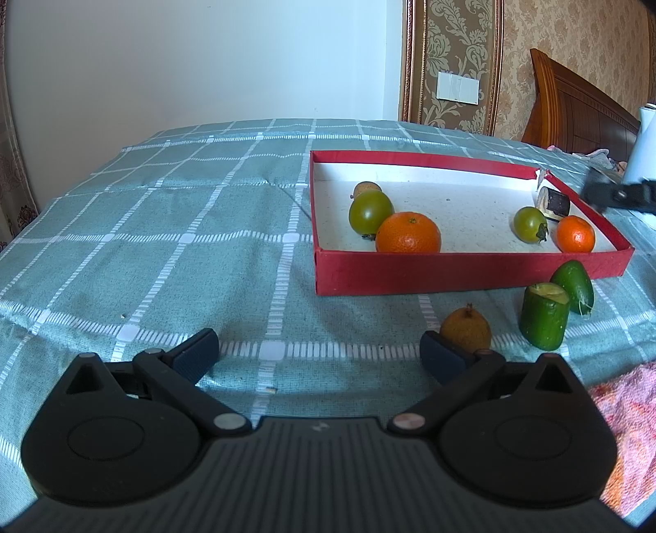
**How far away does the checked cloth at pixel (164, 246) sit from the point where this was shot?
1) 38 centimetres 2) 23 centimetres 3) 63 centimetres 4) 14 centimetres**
2) 23 centimetres

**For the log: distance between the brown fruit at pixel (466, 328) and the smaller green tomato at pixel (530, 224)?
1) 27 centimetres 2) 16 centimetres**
2) 16 centimetres

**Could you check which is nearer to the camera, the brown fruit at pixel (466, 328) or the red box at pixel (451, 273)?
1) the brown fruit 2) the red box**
1) the brown fruit

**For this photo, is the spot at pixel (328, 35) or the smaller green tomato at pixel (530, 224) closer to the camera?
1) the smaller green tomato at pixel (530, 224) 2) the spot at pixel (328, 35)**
1) the smaller green tomato at pixel (530, 224)

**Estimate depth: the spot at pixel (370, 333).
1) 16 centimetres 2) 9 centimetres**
1) 16 centimetres

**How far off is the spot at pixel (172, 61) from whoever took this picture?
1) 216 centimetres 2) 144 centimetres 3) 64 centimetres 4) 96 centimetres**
3) 64 centimetres

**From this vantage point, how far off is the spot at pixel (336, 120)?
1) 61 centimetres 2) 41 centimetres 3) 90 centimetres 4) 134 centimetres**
1) 61 centimetres

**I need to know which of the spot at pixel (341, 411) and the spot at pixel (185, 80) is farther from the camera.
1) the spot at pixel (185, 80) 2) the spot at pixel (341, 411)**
1) the spot at pixel (185, 80)

